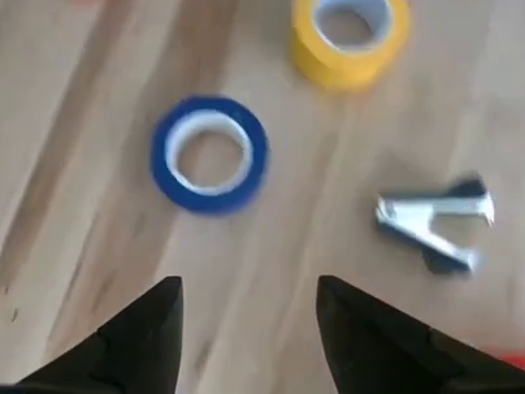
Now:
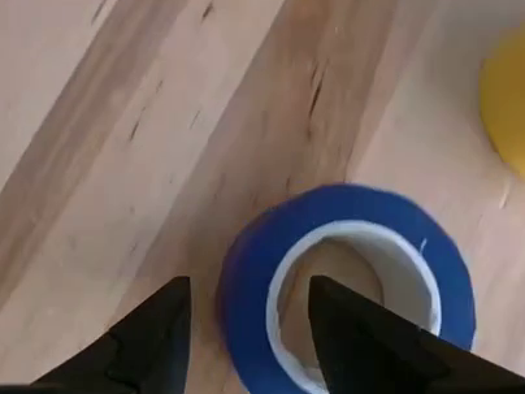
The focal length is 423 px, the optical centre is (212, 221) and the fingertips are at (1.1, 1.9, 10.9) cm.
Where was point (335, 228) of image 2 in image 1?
[196, 116]
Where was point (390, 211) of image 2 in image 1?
[222, 106]
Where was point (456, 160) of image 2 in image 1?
[278, 81]
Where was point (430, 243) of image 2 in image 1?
[245, 121]
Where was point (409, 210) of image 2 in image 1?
[232, 104]
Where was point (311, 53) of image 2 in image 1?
[192, 43]
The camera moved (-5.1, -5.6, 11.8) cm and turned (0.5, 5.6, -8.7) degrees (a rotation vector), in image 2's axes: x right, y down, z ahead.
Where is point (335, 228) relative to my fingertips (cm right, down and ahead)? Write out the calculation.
Same point in image 1: (196, 116)
Lens distortion: small
With the camera's turn undone = (196, 116) rotated by (-0.5, -5.6, 8.7) degrees = (170, 115)
Parallax in x = 170 − 335 = -165 px
Pixels from centre = 170 − 212 = -42 px
Depth = (focal length × move right − pixels from centre × move ahead) / parallax = (423 × (-5.1) − (-42) × 11.8) / (-165) = (-2157.3 − (-495.6)) / (-165) = -1661.7 / (-165) = 10.1 cm
Right of the camera = (x − centre x) × depth / focal length = (335 − 212) × 10.1 / 423 = 2.9 cm
Down from the camera = (y − centre y) × depth / focal length = (228 − 221) × 10.1 / 423 = 0.2 cm
Offset = (right, down, depth) − fingertips = (2.9, 0.2, 10.1) − (1.1, 1.9, 10.9) = (1.8, -1.7, -0.8) cm
Between the fingers? no
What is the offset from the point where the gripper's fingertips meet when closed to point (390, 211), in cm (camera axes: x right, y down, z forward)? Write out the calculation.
Same point in image 1: (222, 106)
Lens distortion: small
With the camera's turn undone = (222, 106) rotated by (-0.5, -5.6, 8.7) degrees = (198, 110)
Parallax in x = 198 − 390 = -192 px
Pixels from centre = 198 − 212 = -14 px
Depth = (focal length × move right − pixels from centre × move ahead) / parallax = (423 × (-5.1) − (-14) × 11.8) / (-192) = (-2157.3 − (-165.2)) / (-192) = -1992.1 / (-192) = 10.4 cm
Right of the camera = (x − centre x) × depth / focal length = (390 − 212) × 10.4 / 423 = 4.4 cm
Down from the camera = (y − centre y) × depth / focal length = (211 − 221) × 10.4 / 423 = -0.2 cm
Offset = (right, down, depth) − fingertips = (4.4, -0.2, 10.4) − (1.1, 1.9, 10.9) = (3.3, -2.1, -0.5) cm
Between the fingers? no
